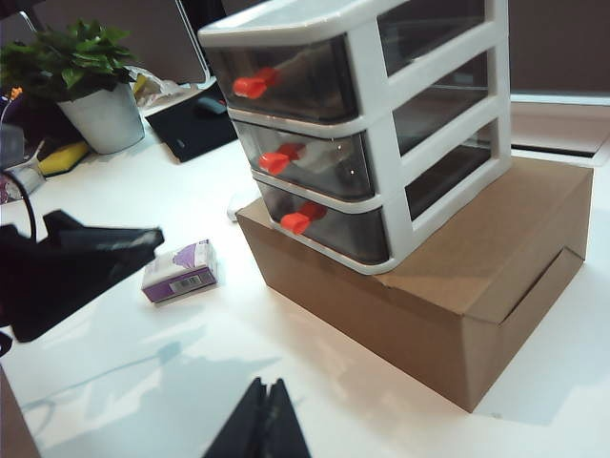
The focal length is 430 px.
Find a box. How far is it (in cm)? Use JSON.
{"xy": [183, 271], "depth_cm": 46.0}
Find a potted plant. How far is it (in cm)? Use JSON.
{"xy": [72, 67], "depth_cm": 84.6}
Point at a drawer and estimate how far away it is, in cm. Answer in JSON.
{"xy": [356, 236], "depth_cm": 28.1}
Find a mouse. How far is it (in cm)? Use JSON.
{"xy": [208, 107], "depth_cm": 94.1}
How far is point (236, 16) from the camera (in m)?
0.291
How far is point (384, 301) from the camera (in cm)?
28.9
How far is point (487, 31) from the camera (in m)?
0.276
